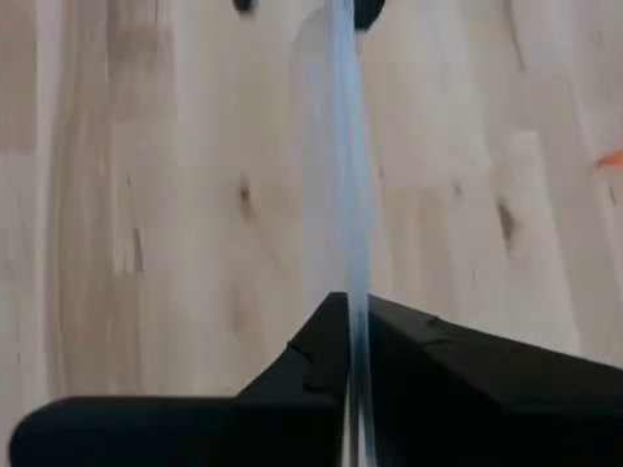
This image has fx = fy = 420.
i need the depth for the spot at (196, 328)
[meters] 0.255 m
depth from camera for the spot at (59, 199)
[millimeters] 256 mm
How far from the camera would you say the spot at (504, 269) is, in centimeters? 29.9 cm
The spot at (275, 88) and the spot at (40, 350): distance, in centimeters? 22.2 cm
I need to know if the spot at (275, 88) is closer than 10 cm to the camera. no
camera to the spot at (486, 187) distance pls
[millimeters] 309 mm
